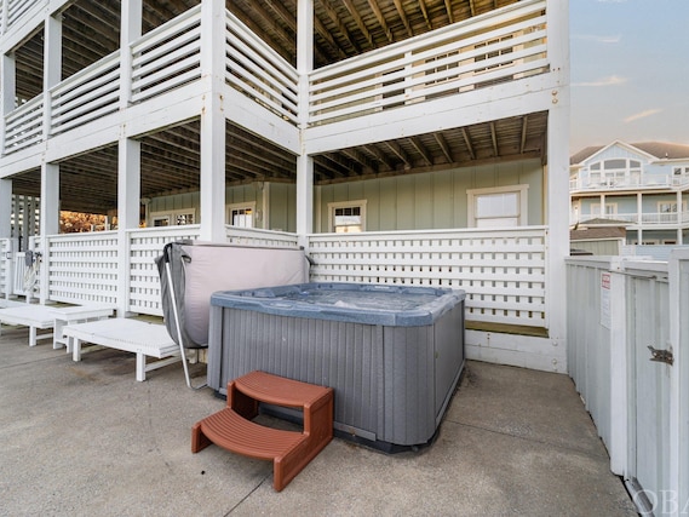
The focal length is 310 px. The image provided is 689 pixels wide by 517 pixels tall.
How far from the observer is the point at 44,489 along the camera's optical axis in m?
1.61

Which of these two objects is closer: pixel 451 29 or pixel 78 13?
pixel 451 29

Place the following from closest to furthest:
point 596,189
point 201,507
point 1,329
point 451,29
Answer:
point 201,507 → point 451,29 → point 1,329 → point 596,189

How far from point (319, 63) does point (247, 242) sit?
5.04 meters

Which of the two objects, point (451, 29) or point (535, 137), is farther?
point (535, 137)

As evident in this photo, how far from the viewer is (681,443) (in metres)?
1.02

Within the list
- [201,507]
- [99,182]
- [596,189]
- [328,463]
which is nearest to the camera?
[201,507]

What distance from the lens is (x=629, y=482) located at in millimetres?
1614

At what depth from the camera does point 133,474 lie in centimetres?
172

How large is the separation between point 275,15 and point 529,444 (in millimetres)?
7132

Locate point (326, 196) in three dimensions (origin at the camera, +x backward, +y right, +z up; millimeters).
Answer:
(-7804, -456, 1561)

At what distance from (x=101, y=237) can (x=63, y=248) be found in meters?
1.32

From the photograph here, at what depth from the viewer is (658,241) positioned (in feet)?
56.4

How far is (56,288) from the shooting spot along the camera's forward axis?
569 cm

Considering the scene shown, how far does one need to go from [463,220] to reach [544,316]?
3.03 m

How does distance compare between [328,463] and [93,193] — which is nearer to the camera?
[328,463]

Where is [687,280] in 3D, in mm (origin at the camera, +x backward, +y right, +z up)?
(-1018, 1139, -72)

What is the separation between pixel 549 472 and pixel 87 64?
10.4m

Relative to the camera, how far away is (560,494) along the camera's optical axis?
5.18 feet

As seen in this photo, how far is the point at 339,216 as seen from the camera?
7.69 metres

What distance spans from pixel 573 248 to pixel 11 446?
9475 millimetres

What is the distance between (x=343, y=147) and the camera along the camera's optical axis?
197 inches

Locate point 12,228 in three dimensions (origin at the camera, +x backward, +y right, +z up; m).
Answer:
(-8.75, -9.34, 0.85)
